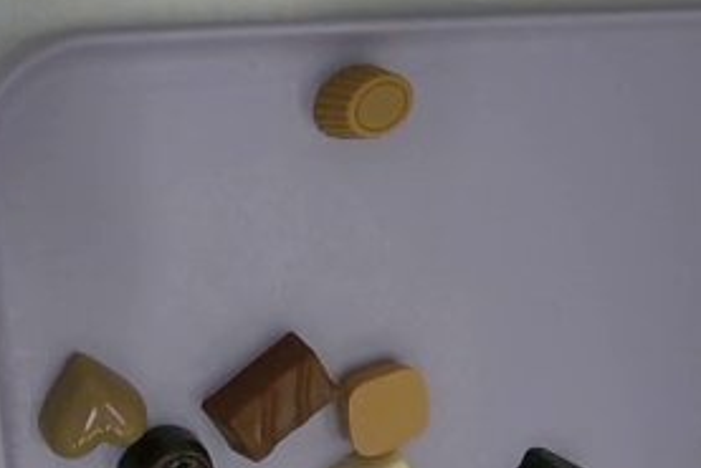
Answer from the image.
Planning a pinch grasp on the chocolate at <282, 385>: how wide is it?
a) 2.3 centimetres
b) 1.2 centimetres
a
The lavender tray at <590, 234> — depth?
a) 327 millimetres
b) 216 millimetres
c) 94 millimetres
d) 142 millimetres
a
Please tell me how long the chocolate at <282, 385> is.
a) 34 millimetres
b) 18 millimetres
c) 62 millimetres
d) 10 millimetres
a
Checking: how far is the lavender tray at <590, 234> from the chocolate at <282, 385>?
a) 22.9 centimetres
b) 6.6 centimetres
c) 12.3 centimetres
c
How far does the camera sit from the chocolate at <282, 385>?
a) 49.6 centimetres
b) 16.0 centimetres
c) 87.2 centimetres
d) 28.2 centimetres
d
